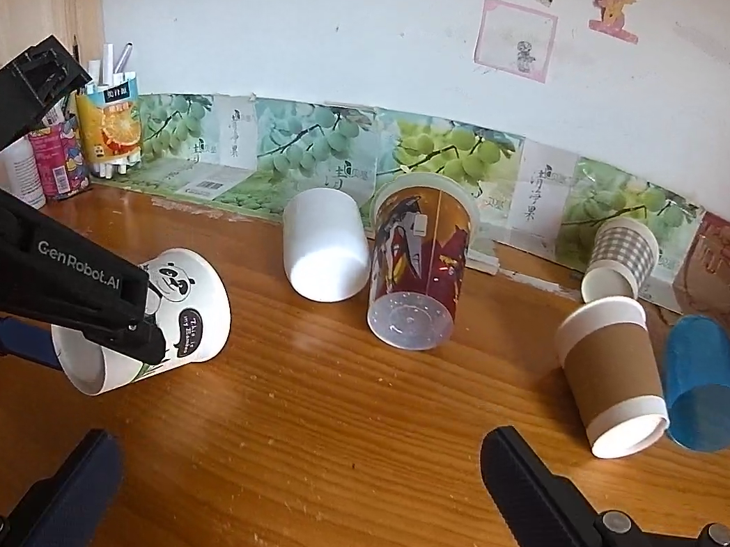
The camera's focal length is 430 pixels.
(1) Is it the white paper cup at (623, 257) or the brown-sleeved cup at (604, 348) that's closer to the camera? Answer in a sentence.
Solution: Of the white paper cup at (623, 257) and the brown-sleeved cup at (604, 348), the lower depth value goes to the brown-sleeved cup.
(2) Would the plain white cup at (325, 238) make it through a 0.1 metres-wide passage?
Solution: Yep.
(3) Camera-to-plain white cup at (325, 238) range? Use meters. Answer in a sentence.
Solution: Measured from the camera, the plain white cup at (325, 238) is 0.299 metres away.
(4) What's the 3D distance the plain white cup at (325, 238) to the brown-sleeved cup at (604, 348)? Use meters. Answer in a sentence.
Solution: A string stretched from the plain white cup at (325, 238) to the brown-sleeved cup at (604, 348) would measure 0.199 metres.
